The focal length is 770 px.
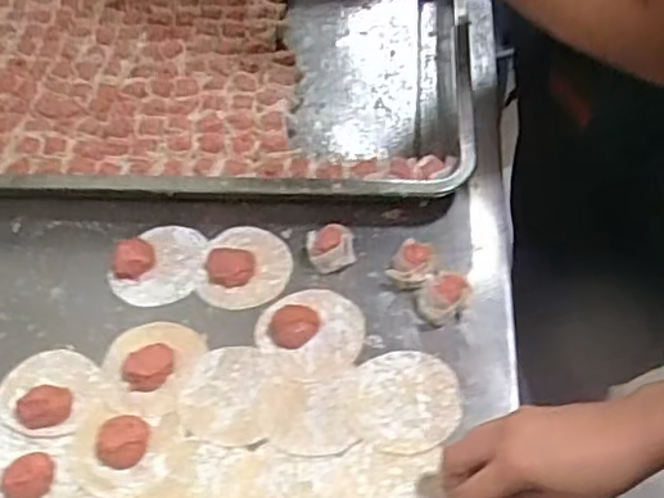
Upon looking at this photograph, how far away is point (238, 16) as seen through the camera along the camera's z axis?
80.1 cm

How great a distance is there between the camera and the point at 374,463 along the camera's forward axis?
0.540 m

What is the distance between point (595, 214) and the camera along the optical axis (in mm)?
721

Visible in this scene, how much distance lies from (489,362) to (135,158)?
359 mm

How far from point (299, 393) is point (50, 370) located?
0.652 feet

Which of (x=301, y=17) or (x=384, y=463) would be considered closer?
(x=384, y=463)

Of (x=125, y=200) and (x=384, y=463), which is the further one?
(x=125, y=200)

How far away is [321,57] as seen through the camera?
0.797m

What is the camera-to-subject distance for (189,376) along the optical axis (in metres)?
0.591

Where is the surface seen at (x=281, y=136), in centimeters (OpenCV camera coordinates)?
(-4.6, -10.2, 69.6)

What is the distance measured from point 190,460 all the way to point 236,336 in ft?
0.348

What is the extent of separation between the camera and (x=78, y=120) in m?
0.723

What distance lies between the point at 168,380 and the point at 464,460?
0.776 ft

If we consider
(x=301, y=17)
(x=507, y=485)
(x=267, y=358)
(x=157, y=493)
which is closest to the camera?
(x=507, y=485)

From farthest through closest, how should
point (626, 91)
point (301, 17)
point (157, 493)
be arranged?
point (301, 17) → point (626, 91) → point (157, 493)

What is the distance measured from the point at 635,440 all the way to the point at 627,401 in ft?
0.078

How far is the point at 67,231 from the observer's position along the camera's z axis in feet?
2.254

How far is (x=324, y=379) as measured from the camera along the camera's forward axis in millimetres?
582

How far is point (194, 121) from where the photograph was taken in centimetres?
71.3

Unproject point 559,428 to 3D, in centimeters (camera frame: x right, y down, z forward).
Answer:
(13.7, 10.8, 46.1)

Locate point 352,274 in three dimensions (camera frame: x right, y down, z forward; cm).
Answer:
(1.7, 2.1, 63.7)

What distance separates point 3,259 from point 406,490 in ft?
1.309

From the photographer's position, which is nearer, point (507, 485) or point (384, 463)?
point (507, 485)
